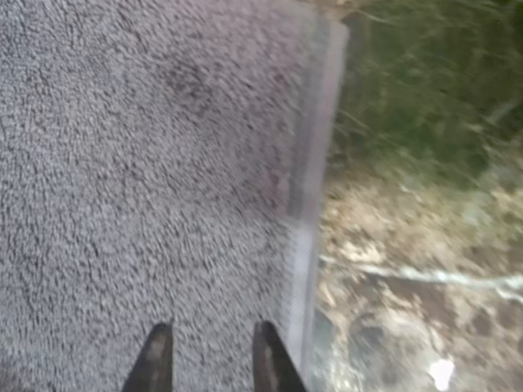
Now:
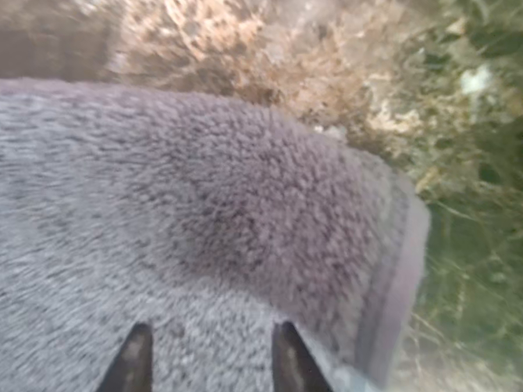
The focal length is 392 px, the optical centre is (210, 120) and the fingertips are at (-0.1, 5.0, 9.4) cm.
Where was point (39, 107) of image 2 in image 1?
out of view
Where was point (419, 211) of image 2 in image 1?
[338, 33]
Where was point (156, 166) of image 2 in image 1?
[110, 16]
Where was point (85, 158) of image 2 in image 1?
[57, 13]
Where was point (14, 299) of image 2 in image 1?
[5, 147]
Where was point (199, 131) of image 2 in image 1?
out of view
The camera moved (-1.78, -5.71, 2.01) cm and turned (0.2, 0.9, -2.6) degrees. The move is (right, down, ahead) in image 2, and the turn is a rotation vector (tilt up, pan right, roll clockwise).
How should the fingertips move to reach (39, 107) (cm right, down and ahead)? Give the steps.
Same point in image 1: out of view, so can't triangulate
Depth by eye ≈ 12.1 cm
Right of the camera = (x - centre x) * depth / focal length = (39 - 210) * 12.1 / 392 = -5.3 cm
Down from the camera = (y - centre y) * depth / focal length = (107 - 120) * 12.1 / 392 = -0.4 cm
Offset = (right, down, depth) - fingertips = (-5.3, -0.4, 12.1) - (-0.1, 5.0, 9.4) = (-5.2, -5.4, 2.7) cm
Between the fingers? no
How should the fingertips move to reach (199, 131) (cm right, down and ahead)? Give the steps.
Same point in image 1: out of view, so can't triangulate
Depth by eye ≈ 11.7 cm
Right of the camera = (x - centre x) * depth / focal length = (199 - 210) * 11.7 / 392 = -0.3 cm
Down from the camera = (y - centre y) * depth / focal length = (131 - 120) * 11.7 / 392 = 0.3 cm
Offset = (right, down, depth) - fingertips = (-0.3, 0.3, 11.7) - (-0.1, 5.0, 9.4) = (-0.2, -4.7, 2.3) cm
Between the fingers? no
